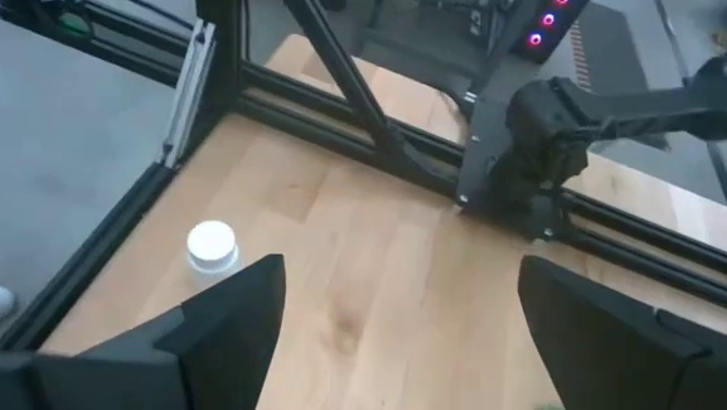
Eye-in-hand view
Prompt: please estimate depth for the surface at [623, 11]
Report lengths in centimetres. Format: JSON
Response: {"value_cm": 281}

Prompt: In this image, is the surface at [98, 28] over 24 centimeters away from the camera? Format: JSON
Response: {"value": true}

Prompt: How far are the surface at [265, 319] and the surface at [623, 11] from each other (centimetres)? Format: JSON
Response: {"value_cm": 353}

Prompt: Seen from the camera, which is farther off, the surface at [13, 22] or the surface at [272, 260]? Format: JSON
Response: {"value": "surface at [13, 22]"}

Prompt: Which is further into the scene, the surface at [334, 163] or the surface at [260, 314]? Format: JSON
Response: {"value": "surface at [334, 163]"}

Prompt: Report the depth value at the surface at [265, 319]. Report lengths in centimetres. Format: JSON
Response: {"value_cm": 9}

Prompt: Q: distance between the surface at [98, 28] and the surface at [334, 163] (centimetres)? Format: JSON
Response: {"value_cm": 34}

